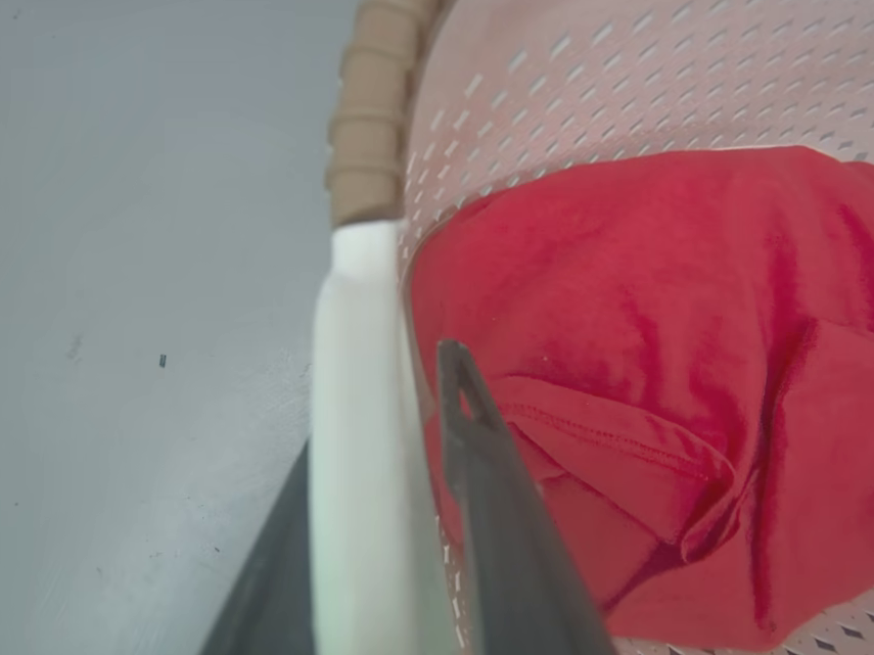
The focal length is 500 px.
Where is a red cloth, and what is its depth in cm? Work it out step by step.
Location: (728, 313)
Opposite edges: (633, 159), (846, 599)
Span in the image = √((846 − 633)² + (599 − 159)²) = 489 px
True span ≈ 18.5 cm
Distance = focal length × true span / span in the image = 500 × 18.5 / 489 = 18.9 cm
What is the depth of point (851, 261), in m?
0.183
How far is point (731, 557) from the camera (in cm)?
18.2
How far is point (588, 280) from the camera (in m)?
0.193
